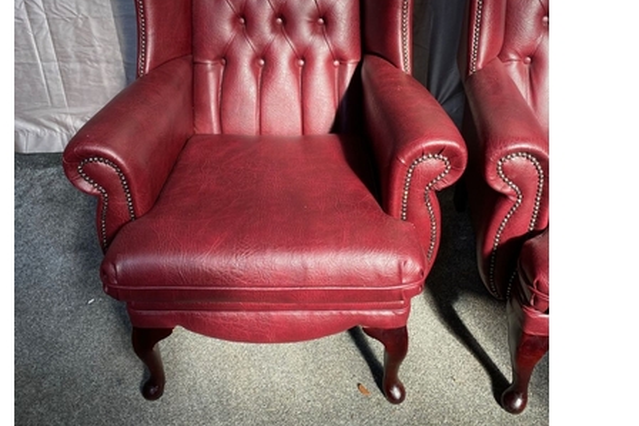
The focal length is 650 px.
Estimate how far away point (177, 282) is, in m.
1.047
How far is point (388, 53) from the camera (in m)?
1.342
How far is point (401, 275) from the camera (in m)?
1.036
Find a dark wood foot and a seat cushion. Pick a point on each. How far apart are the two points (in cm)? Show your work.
Dark wood foot: pixel (521, 362), depth ≈ 113.2 cm
Seat cushion: pixel (267, 231), depth ≈ 106.1 cm
Offset across the image ≈ 50.6 cm
Depth offset = 113.2 - 106.1 = 7.1 cm
Distance = √(offset across the image² + depth offset²) = √(50.6² + 7.1²) = 51.1 cm
